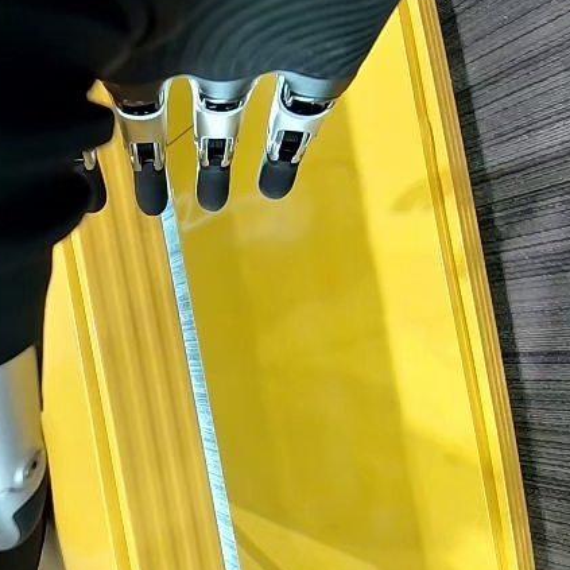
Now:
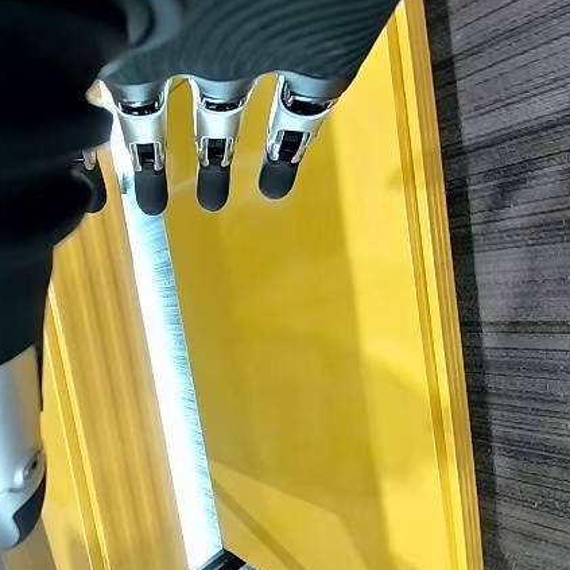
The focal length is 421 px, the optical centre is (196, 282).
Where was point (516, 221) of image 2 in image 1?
[548, 247]
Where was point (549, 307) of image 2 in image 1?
out of view
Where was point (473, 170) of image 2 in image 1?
[498, 197]
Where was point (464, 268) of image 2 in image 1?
[496, 297]
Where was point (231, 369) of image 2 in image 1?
[253, 408]
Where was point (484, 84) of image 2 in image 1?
[503, 112]
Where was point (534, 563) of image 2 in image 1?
out of view
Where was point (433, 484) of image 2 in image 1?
[483, 531]
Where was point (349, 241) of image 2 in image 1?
[377, 270]
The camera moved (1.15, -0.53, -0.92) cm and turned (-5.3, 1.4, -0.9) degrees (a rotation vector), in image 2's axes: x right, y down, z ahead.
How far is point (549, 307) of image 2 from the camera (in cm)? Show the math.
Match in image 1: out of view, so can't triangulate
Depth ~ 38.8 cm
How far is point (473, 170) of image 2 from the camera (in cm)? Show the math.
Match in image 1: (498, 197)
Lens distortion: small
Corrected for the turn = (498, 197) rotated by (5.3, -1.4, 0.9) degrees = (491, 162)
Disparity in x = 491 - 473 = 18 px
Pixels from centre = 491 - 196 = 295 px
Depth = (focal length * move right - pixels from centre * move ahead) / disparity = (421 * 1.15 - 295 * (-0.92)) / 18 = (484.15 - (-271.4)) / 18 = 755.55 / 18 = 42.0 cm
